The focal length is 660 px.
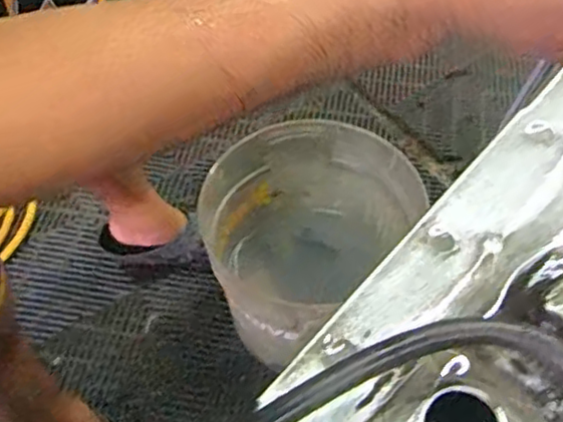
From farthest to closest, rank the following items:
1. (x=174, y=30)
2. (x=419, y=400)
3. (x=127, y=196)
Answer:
(x=127, y=196) → (x=174, y=30) → (x=419, y=400)

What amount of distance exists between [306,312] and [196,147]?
59.9cm

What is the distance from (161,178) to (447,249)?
1.138m

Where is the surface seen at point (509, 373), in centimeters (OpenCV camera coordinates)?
(5.5, 4.0, 15.9)

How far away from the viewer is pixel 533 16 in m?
0.267

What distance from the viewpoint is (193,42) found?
0.260m

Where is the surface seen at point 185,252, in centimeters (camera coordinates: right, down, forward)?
(-16.2, 6.9, 111.7)

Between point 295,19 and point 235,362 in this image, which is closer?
point 295,19

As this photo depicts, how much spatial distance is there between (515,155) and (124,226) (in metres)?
0.940

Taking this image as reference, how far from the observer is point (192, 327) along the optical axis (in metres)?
1.097

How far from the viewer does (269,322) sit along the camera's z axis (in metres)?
0.892

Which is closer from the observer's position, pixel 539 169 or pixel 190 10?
pixel 539 169

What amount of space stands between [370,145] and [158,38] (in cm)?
73.4

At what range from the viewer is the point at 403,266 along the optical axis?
0.177 metres

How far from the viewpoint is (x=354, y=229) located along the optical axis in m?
1.041

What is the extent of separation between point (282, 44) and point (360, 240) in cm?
78.5

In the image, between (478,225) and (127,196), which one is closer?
(478,225)

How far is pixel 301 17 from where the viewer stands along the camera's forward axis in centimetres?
26.8

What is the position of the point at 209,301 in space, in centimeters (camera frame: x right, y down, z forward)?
(-12.1, 15.2, 111.2)

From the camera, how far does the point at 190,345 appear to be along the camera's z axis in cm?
107.9

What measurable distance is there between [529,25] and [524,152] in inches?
4.20

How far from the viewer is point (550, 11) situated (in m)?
0.262

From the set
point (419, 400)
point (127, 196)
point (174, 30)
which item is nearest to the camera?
point (419, 400)
